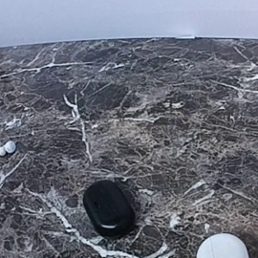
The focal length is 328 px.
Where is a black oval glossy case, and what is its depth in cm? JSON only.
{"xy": [109, 207], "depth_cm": 28.7}
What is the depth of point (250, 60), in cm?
43.8
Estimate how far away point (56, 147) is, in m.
0.406
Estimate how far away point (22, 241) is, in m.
0.310
